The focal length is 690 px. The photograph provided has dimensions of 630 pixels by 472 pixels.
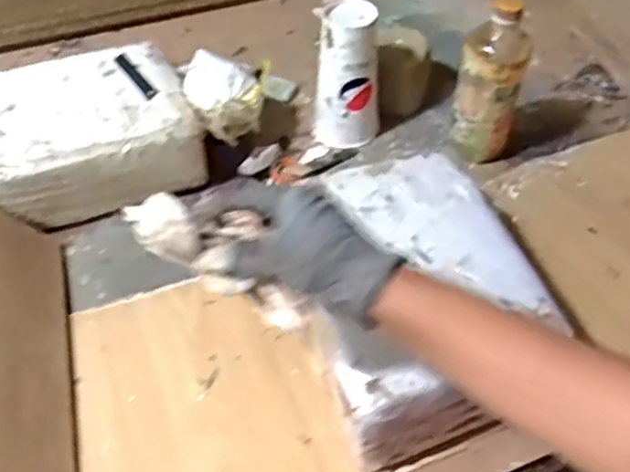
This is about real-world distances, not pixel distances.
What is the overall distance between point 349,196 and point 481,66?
23.3 centimetres

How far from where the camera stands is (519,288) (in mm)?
594

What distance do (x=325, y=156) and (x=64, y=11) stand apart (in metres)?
0.500

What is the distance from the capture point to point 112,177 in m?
0.783

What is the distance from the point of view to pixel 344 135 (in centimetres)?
90.6

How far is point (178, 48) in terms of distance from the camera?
109.6 centimetres

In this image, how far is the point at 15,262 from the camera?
717 mm

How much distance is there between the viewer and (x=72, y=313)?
0.734 meters

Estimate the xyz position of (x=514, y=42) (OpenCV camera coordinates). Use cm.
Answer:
(22.2, -21.6, 78.5)

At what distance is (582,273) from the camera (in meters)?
0.750

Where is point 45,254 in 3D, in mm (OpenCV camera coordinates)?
(-305, 21, 770)

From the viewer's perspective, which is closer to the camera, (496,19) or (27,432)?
(27,432)

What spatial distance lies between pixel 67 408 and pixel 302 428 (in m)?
0.221

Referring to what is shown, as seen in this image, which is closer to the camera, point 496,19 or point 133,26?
point 496,19

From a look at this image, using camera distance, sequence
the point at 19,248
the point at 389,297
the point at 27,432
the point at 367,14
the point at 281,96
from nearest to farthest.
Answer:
the point at 389,297 → the point at 27,432 → the point at 19,248 → the point at 367,14 → the point at 281,96

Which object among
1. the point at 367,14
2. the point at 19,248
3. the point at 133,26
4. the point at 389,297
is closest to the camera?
the point at 389,297

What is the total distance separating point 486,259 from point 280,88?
48.4cm

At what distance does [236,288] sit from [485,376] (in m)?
0.169

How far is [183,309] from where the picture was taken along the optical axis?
2.382 feet

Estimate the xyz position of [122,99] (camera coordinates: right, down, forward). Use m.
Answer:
(-0.230, -0.163, 0.823)

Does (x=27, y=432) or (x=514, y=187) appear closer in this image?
(x=27, y=432)

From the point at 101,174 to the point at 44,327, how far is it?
18.6 centimetres

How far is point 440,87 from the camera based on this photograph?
0.979 m
